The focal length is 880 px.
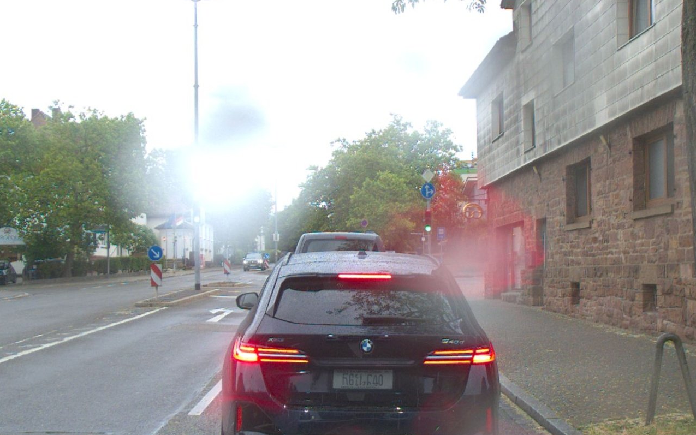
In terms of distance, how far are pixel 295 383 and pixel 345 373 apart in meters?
0.31

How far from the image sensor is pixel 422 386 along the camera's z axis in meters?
5.23

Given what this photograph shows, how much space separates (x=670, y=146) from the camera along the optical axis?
14.3 m

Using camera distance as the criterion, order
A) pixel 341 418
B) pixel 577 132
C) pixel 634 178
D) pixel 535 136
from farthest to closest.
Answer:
pixel 535 136, pixel 577 132, pixel 634 178, pixel 341 418

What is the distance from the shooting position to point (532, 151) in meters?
21.1

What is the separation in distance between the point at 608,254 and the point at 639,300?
6.51 ft

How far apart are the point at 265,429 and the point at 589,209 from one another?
46.5 feet

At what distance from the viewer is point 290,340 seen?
533cm

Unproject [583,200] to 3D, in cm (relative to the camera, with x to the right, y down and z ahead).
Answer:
(503, -34, 1874)

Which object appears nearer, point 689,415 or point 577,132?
point 689,415

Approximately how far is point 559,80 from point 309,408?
49.6ft

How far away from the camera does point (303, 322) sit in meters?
5.24

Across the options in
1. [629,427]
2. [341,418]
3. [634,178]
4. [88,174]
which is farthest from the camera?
[88,174]

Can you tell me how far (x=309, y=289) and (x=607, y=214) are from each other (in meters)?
12.3

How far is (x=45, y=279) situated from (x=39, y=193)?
19.0 ft

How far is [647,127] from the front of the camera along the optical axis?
14612 mm

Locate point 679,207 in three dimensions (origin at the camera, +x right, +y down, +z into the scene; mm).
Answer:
(5060, -148, 13345)

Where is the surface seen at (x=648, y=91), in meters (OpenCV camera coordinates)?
(4.76, -1.91, 13.98)

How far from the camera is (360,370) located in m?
5.22

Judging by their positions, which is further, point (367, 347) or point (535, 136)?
point (535, 136)

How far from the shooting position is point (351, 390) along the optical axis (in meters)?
5.20

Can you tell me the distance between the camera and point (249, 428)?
5.29m
